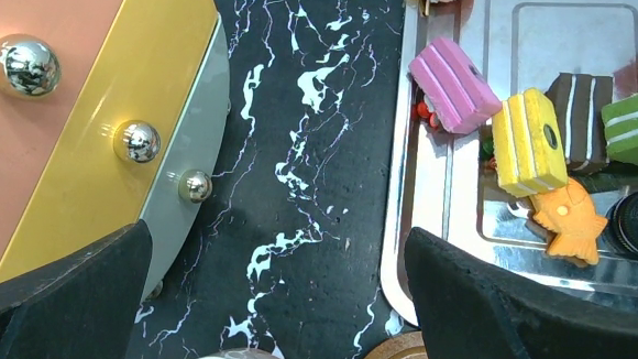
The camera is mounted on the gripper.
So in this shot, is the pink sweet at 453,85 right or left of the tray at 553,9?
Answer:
left
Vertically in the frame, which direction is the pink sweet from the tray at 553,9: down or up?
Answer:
down
